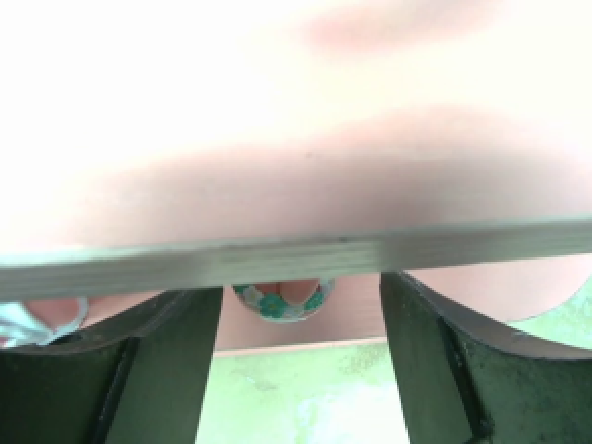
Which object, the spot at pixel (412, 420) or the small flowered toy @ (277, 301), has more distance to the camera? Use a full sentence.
Of the spot at pixel (412, 420) and the small flowered toy @ (277, 301), the more distant from the viewpoint is the small flowered toy @ (277, 301).
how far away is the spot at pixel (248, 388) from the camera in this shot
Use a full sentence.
The z-distance from the camera to the spot at pixel (248, 388) is 35.0cm.
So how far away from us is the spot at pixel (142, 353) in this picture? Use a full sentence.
The spot at pixel (142, 353) appears at a camera distance of 7.6cm.
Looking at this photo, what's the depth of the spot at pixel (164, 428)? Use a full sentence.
In camera coordinates, the spot at pixel (164, 428) has a depth of 8.9cm.
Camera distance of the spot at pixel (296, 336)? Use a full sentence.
The camera sees the spot at pixel (296, 336) at a depth of 18.5cm.
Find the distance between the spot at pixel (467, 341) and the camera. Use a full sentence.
In camera coordinates, the spot at pixel (467, 341) has a depth of 7.4cm.
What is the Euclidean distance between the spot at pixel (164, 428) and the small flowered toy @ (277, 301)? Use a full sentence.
The straight-line distance between the spot at pixel (164, 428) and the small flowered toy @ (277, 301) is 6.0cm.
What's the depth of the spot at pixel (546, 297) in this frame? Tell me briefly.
The depth of the spot at pixel (546, 297) is 20.0cm.
